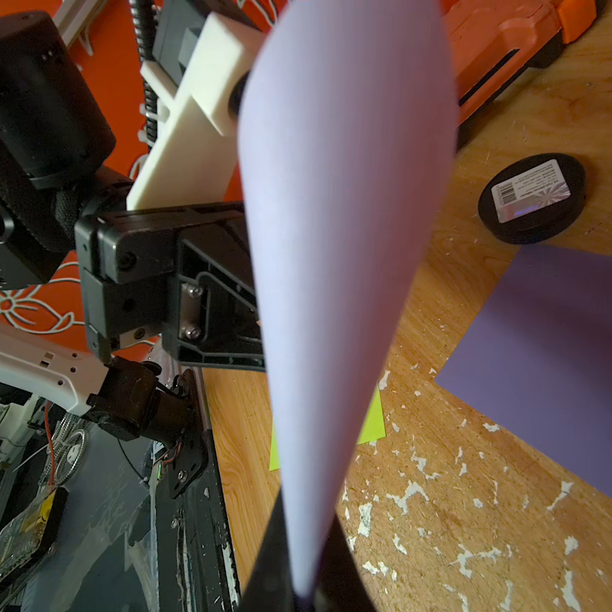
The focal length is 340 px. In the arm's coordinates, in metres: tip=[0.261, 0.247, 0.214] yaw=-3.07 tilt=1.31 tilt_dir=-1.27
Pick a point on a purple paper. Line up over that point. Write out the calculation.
Purple paper: at (603, 353)
Where the gripper would land: (516, 582)
Error right in the picture ≈ 0.101 m
Error up in the picture ≈ 0.110 m
Picture right, in the arm's axes = (cos(yaw), sin(yaw)) = (cos(-3.07), sin(-3.07)) = (-0.997, -0.072)
Picture up, in the arm's axes = (-sin(yaw), cos(yaw)) = (0.072, -0.997)
Move = error right * picture right + error up * picture up = 0.101 * (-0.997, -0.072) + 0.110 * (0.072, -0.997) = (-0.093, -0.117) m
New position = tip + move = (0.261, 0.247) + (-0.093, -0.117) = (0.168, 0.130) m
Length of the move = sqrt((-0.093)^2 + (-0.117)^2) = 0.149 m
Already lined up (within 0.02 m)? 0.149 >= 0.02, so no
